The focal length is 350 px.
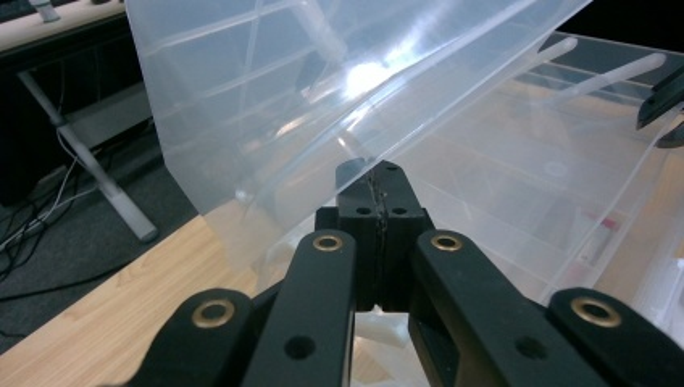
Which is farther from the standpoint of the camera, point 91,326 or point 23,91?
point 23,91

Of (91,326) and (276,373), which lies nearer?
(276,373)

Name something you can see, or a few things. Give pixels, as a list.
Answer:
- lid [347,89]

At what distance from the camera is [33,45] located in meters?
0.751

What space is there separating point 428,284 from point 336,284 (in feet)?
0.065

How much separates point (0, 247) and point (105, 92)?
0.749 meters

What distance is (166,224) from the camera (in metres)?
1.374

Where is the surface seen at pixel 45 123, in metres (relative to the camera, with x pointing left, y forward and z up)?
(1.288, 1.509, 0.307)

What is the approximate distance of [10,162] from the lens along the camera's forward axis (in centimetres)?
150.2

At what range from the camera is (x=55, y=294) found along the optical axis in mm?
1183

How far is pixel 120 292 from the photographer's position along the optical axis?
0.357 m

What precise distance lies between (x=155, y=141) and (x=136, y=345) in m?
1.767

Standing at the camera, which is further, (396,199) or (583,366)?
(396,199)

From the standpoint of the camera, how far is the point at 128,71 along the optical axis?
1632 millimetres

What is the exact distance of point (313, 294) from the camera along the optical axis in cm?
6.2

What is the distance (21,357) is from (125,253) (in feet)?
3.575

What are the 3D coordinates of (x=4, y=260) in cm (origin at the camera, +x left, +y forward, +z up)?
(128.5, 132.3, -25.3)

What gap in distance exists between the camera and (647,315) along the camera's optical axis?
185 mm
